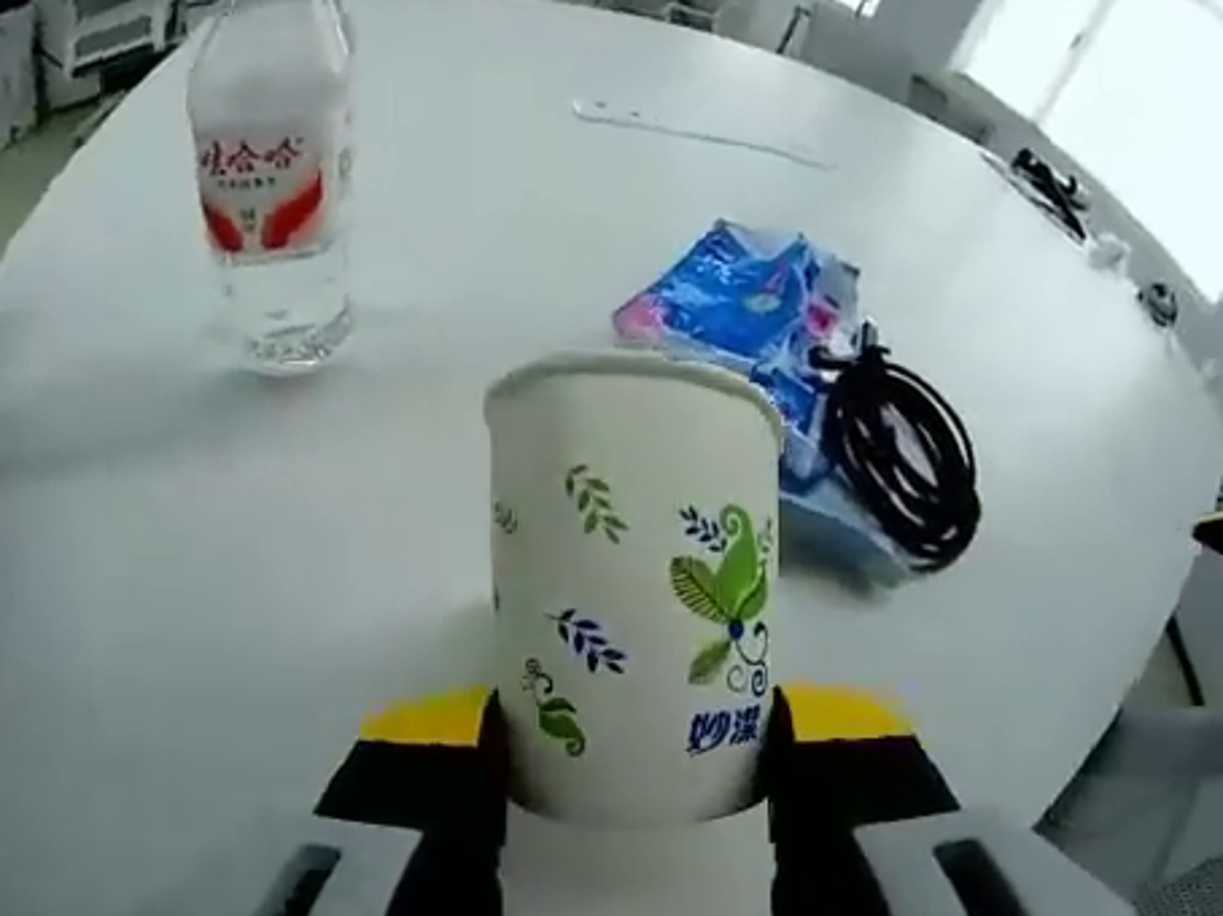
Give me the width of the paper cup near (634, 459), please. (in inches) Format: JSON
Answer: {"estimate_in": 2.0}
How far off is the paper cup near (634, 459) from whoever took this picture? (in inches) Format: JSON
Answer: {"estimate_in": 3.6}
